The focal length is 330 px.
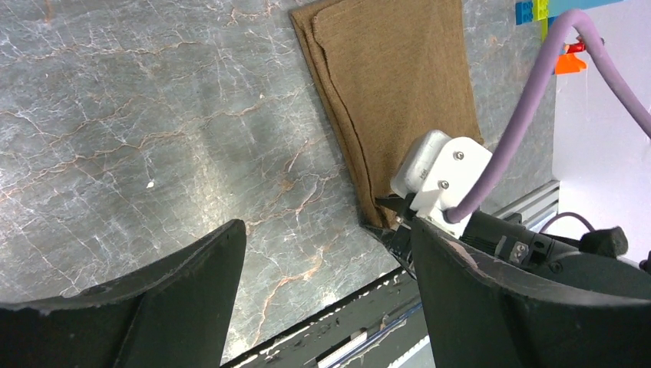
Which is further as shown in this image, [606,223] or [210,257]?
[606,223]

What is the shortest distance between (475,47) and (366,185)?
0.27 metres

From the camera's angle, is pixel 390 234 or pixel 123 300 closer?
pixel 123 300

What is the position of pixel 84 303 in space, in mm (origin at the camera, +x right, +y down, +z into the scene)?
(-44, 21, 59)

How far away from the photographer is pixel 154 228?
0.750ft

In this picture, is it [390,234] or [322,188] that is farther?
[322,188]

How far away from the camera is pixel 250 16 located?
0.825 feet

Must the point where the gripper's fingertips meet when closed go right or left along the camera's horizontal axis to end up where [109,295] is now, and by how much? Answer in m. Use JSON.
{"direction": "left", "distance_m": 0.045}

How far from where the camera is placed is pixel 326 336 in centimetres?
34.3

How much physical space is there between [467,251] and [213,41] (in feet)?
0.73

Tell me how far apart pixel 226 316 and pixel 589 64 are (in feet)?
2.55

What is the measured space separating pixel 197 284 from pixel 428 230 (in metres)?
0.08

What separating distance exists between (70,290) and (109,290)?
175 millimetres

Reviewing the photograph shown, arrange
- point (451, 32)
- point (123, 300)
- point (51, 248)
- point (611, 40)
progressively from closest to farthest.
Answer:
point (123, 300) < point (51, 248) < point (451, 32) < point (611, 40)

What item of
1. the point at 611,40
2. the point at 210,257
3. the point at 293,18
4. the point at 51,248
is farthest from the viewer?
the point at 611,40

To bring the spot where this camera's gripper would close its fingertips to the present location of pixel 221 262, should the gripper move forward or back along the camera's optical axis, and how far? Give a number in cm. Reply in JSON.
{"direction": "back", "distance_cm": 3.4}

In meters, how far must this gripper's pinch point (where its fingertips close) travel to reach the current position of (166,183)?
0.14

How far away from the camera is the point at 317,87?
29.7 centimetres

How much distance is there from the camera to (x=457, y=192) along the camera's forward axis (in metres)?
0.19

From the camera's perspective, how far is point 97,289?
78 millimetres

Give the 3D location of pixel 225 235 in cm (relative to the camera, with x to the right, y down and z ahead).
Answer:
(-3.8, 1.8, 12.1)

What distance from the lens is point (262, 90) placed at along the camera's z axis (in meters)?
0.27

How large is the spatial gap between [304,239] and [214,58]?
169mm

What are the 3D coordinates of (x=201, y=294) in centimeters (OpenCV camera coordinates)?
(-3.8, 3.2, 9.7)

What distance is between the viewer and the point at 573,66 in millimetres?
557

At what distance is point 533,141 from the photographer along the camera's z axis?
23.86 inches

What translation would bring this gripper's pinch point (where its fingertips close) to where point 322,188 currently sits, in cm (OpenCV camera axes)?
(-0.6, -1.6, 16.5)
